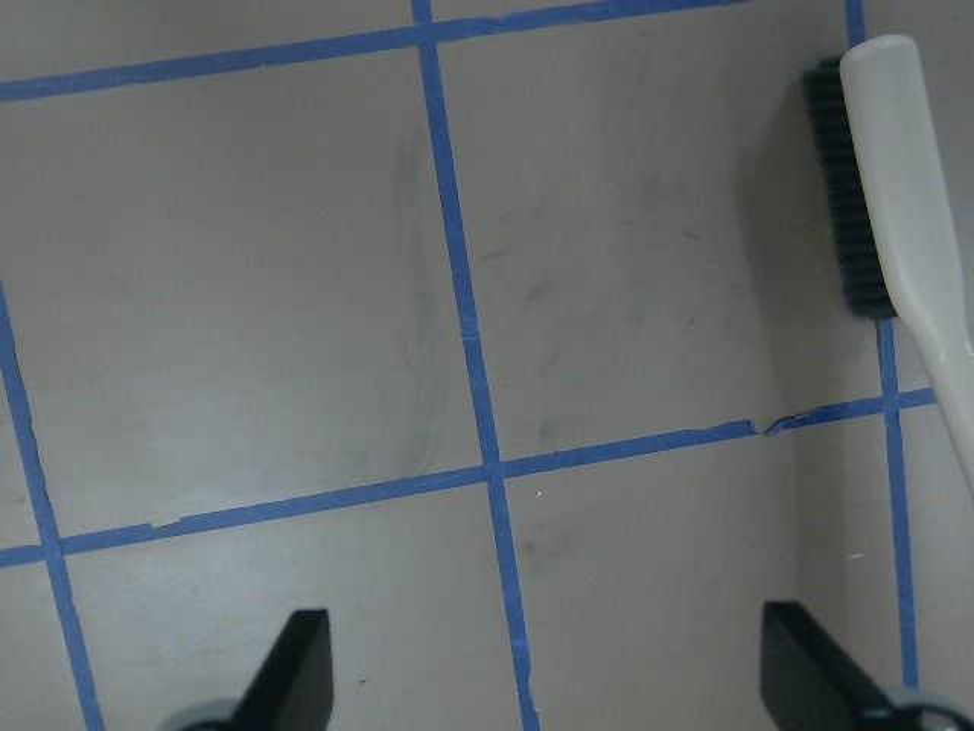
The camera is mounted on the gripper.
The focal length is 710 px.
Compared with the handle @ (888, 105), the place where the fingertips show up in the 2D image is lower.
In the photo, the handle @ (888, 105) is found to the right of the gripper.
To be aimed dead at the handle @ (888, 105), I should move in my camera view up.
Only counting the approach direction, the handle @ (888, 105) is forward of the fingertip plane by 20 centimeters.
